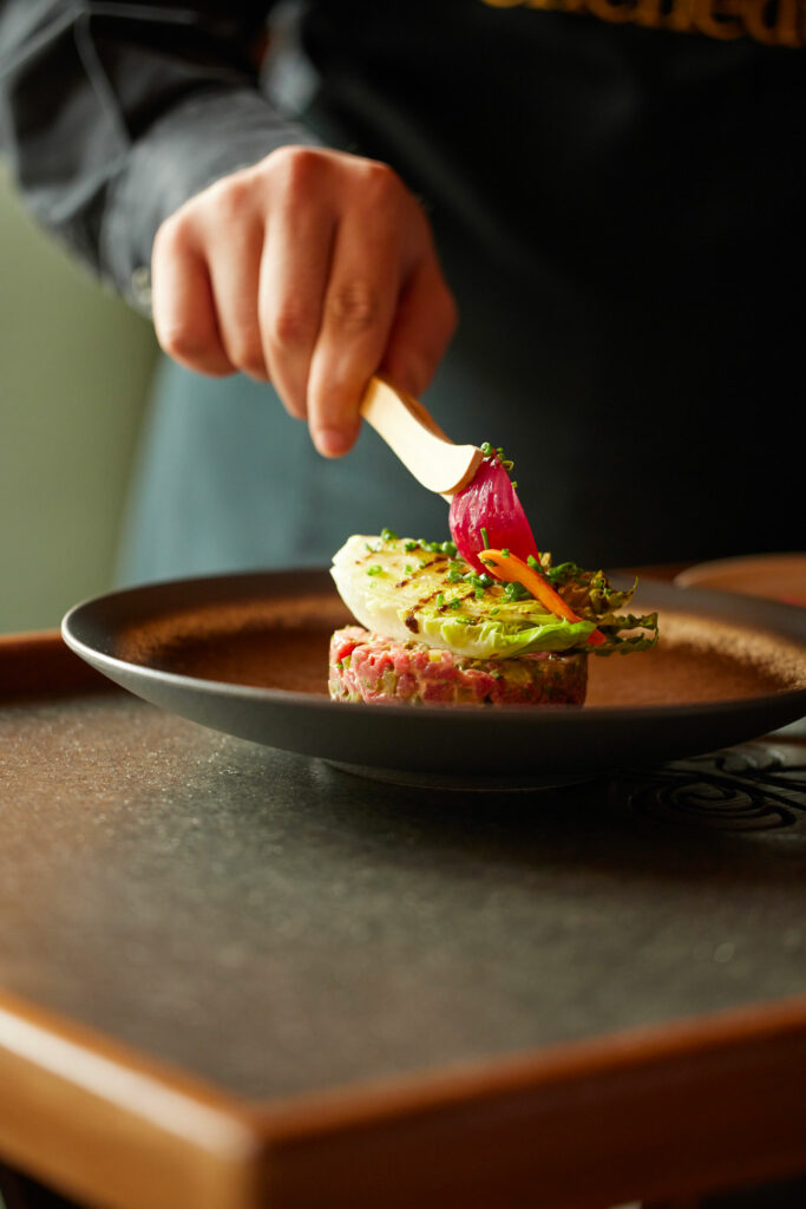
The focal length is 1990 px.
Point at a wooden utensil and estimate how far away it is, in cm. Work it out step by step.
Pixel: (418, 439)
Opposite edges: (366, 390), (465, 485)
Size in the image = sqrt((465 - 366)^2 + (485 - 390)^2) = 137 px
Real size: about 5.0 cm
Depth = focal length * real size / size in the image = 1990 * 5.0 / 137 = 72.6 cm
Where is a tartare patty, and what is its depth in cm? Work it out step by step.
Pixel: (447, 673)
Opposite edges: (332, 666), (585, 684)
Size in the image = sqrt((585 - 332)^2 + (684 - 666)^2) = 254 px
Real size: about 8.0 cm
Depth = focal length * real size / size in the image = 1990 * 8.0 / 254 = 62.7 cm
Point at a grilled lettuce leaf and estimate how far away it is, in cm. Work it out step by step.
Pixel: (473, 602)
Opposite edges: (332, 573), (655, 636)
Size in the image = sqrt((655 - 332)^2 + (636 - 573)^2) = 329 px
Real size: about 10.6 cm
Depth = focal length * real size / size in the image = 1990 * 10.6 / 329 = 64.1 cm
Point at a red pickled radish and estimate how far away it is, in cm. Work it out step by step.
Pixel: (490, 516)
Opposite edges: (484, 459), (484, 569)
Size in the image = 569 - 459 = 110 px
Real size: about 3.7 cm
Depth = focal length * real size / size in the image = 1990 * 3.7 / 110 = 66.9 cm
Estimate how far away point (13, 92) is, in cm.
99.6
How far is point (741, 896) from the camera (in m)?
0.541
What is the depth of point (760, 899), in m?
0.540
